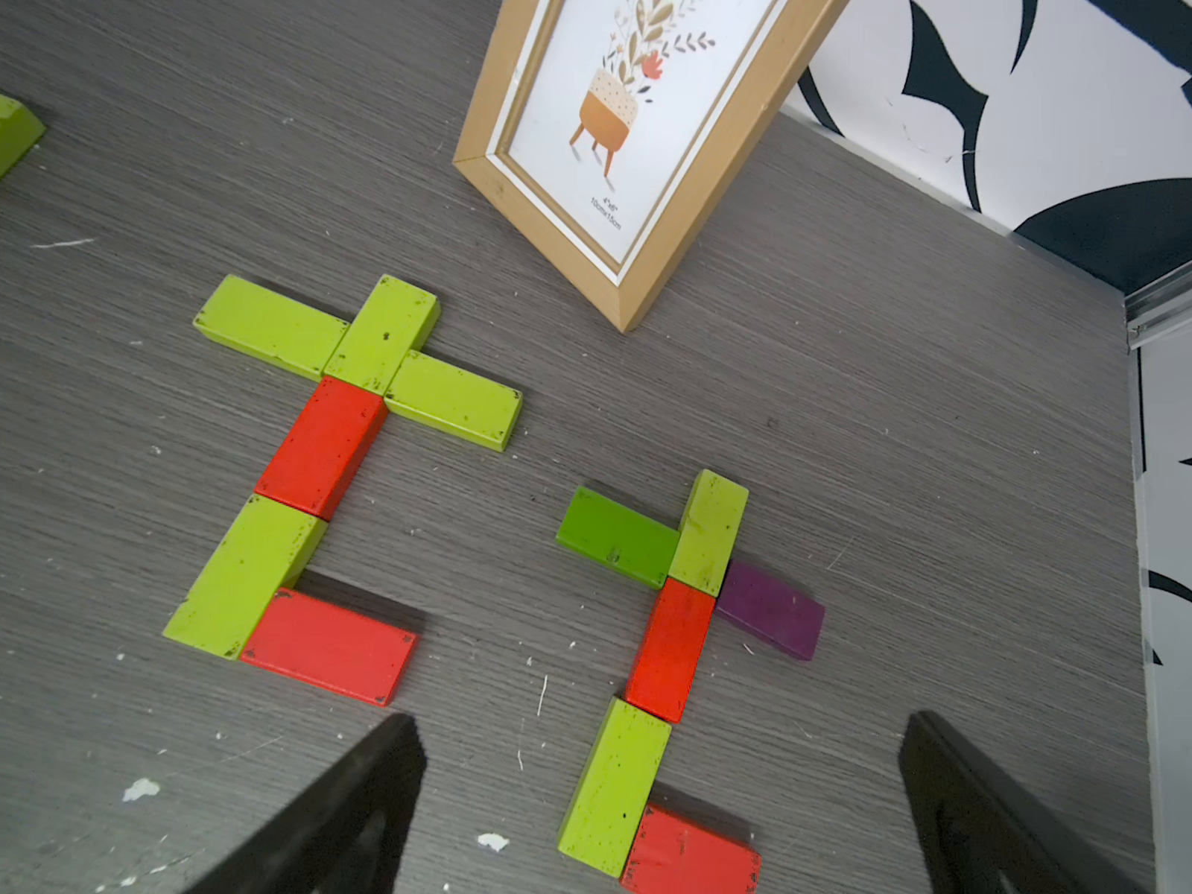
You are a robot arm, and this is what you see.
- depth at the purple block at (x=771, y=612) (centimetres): 26.5
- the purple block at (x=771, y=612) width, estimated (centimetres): 3.1
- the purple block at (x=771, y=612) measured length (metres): 0.058
